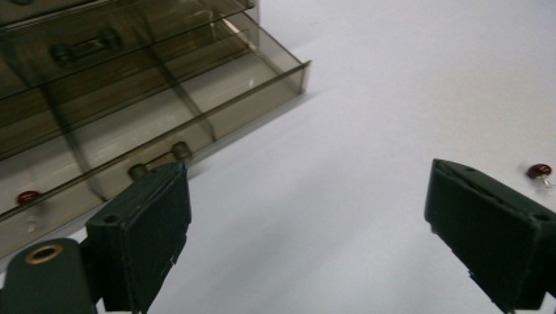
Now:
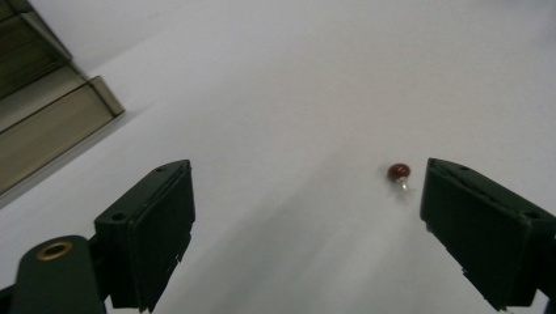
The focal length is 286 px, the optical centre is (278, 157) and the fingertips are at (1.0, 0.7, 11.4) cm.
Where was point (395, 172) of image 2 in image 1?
[537, 170]
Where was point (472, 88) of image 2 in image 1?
out of view
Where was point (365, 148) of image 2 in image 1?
[504, 149]
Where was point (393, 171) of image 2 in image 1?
[535, 169]
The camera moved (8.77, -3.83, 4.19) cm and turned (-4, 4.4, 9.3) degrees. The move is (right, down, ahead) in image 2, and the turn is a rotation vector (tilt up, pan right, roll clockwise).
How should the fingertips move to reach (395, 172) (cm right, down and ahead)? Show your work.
Same point in image 1: (537, 170)
Lens distortion: small
Without the rotation = (537, 170) rotated by (4, -4.4, -9.3) degrees = (498, 112)
Parallax in x = 498 - 395 = 103 px
Pixels from centre = 498 - 278 = 220 px
Depth = (focal length * move right - pixels from centre * move ahead) / parallax = (286 * 8.77 - 220 * 4.19) / 103 = (2508.22 - 921.8) / 103 = 1586.42 / 103 = 15.4 cm
Right of the camera = (x - centre x) * depth / focal length = (395 - 278) * 15.4 / 286 = 6.3 cm
Down from the camera = (y - centre y) * depth / focal length = (172 - 157) * 15.4 / 286 = 0.8 cm
Offset = (right, down, depth) - fingertips = (6.3, 0.8, 15.4) - (1.0, 0.7, 11.4) = (5.3, 0.1, 4.0) cm
Between the fingers? no
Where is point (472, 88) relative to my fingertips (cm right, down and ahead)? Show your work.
Same point in image 1: out of view, so can't triangulate
Estimated depth ≈ 18.8 cm
Right of the camera ≈ 12.9 cm
Down from the camera ≈ -4.6 cm
Offset = (right, down, depth) - fingertips = (12.9, -4.6, 18.8) - (1.0, 0.7, 11.4) = (11.9, -5.3, 7.4) cm
Between the fingers? no
